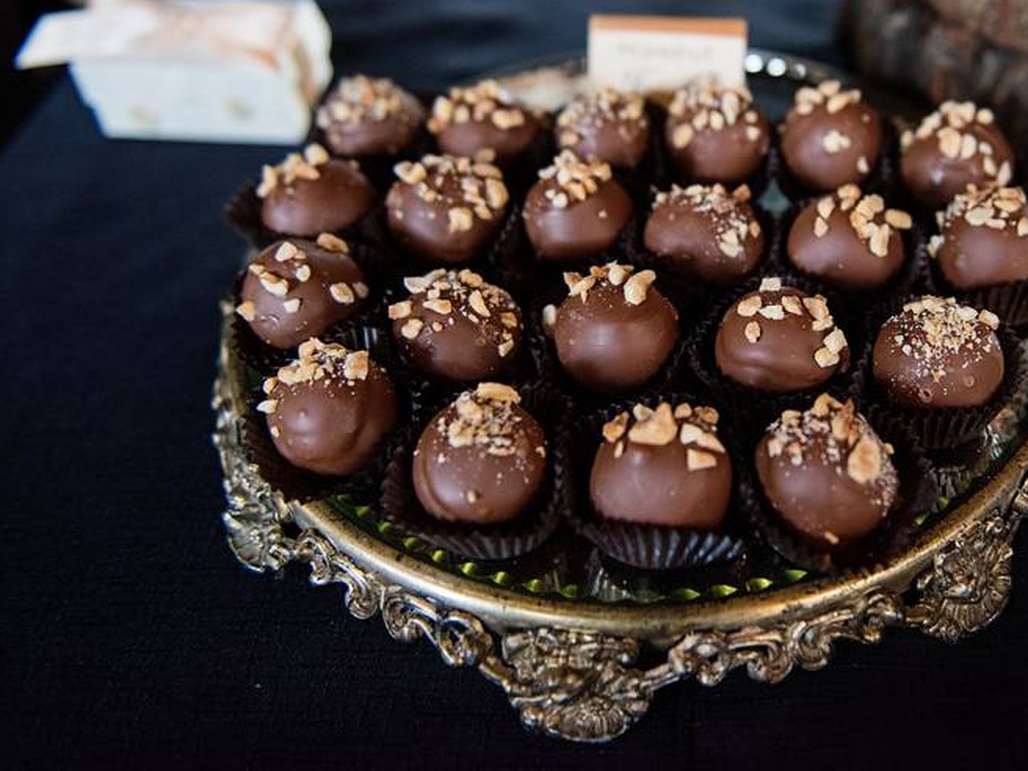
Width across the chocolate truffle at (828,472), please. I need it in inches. approximately 1.3 in
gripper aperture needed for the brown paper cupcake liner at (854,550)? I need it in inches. approximately 1.7 in
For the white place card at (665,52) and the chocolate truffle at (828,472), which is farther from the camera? the white place card
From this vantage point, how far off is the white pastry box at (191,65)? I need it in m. approximately 0.490 m
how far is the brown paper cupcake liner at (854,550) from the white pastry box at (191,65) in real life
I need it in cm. approximately 28.6 cm
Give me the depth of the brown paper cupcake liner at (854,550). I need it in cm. approximately 33.7 cm
